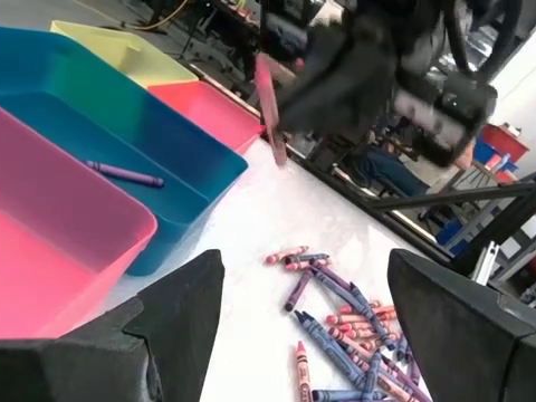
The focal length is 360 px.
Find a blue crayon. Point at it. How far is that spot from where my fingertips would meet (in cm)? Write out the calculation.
Where the fingertips would meet: pixel (305, 268), depth ~ 11.0 cm
Blue crayon: pixel (325, 341), depth ~ 35.3 cm
Forward = object depth - fingertip depth = 35.3 - 11.0 = 24.3 cm
Right of the fingertips ~ 4.2 cm
Down from the fingertips ~ 11.3 cm
Distance = sqrt(forward**2 + right**2 + down**2) = sqrt(24.3**2 + 4.2**2 + 11.3**2) = 27.1 cm
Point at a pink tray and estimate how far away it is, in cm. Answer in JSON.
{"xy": [31, 233], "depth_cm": 25.8}
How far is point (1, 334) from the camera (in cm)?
19.5
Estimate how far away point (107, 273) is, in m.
0.19
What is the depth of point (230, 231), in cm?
42.4
